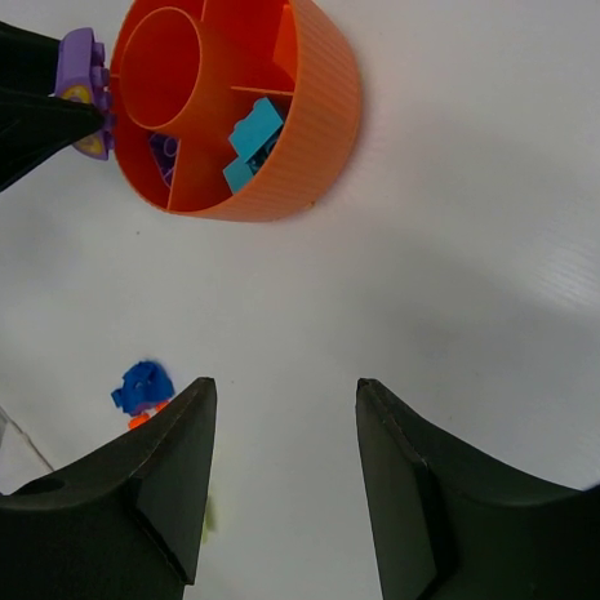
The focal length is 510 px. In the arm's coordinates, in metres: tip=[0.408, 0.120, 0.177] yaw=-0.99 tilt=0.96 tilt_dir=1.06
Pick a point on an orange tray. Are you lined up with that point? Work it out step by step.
Orange tray: at (301, 52)
Going straight down, the gripper lands at: (457, 339)
Offset right in the image ≈ -0.052 m
Offset up in the image ≈ 0.147 m
Image right, in the arm's axes = (cos(yaw), sin(yaw)) = (cos(-0.99), sin(-0.99)) = (0.549, -0.836)
Image up, in the arm's axes = (-sin(yaw), cos(yaw)) = (0.836, 0.549)
Move = offset right * image right + offset up * image up = -0.052 * (0.549, -0.836) + 0.147 * (0.836, 0.549) = (0.094, 0.124) m
Target = tip + move = (0.408, 0.120) + (0.094, 0.124) = (0.502, 0.244) m
Length of the move = sqrt(0.094^2 + 0.124^2) = 0.156 m
Lined up (within 0.02 m)? 0.156 >= 0.02, so no
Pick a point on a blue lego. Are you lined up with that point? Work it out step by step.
Blue lego: at (149, 387)
Going straight down, the gripper lands at: (457, 339)
Offset right in the image ≈ -0.258 m
Offset up in the image ≈ -0.053 m
Image right, in the arm's axes = (cos(yaw), sin(yaw)) = (cos(-0.99), sin(-0.99)) = (0.549, -0.836)
Image up, in the arm's axes = (-sin(yaw), cos(yaw)) = (0.836, 0.549)
Move = offset right * image right + offset up * image up = -0.258 * (0.549, -0.836) + (-0.053) * (0.836, 0.549) = (-0.186, 0.187) m
Target = tip + move = (0.408, 0.120) + (-0.186, 0.187) = (0.222, 0.307) m
Length of the move = sqrt((-0.186)^2 + 0.187^2) = 0.264 m
Lined up (within 0.02 m)? 0.264 >= 0.02, so no
